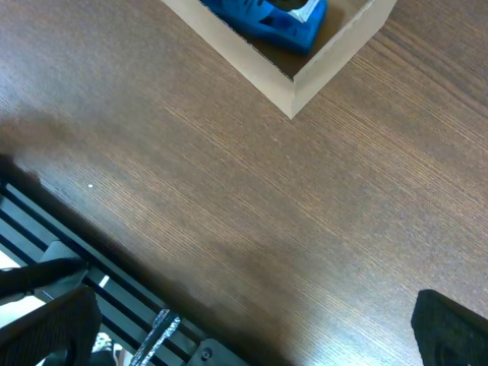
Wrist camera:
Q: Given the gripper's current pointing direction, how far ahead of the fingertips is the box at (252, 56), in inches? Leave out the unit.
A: 8.1
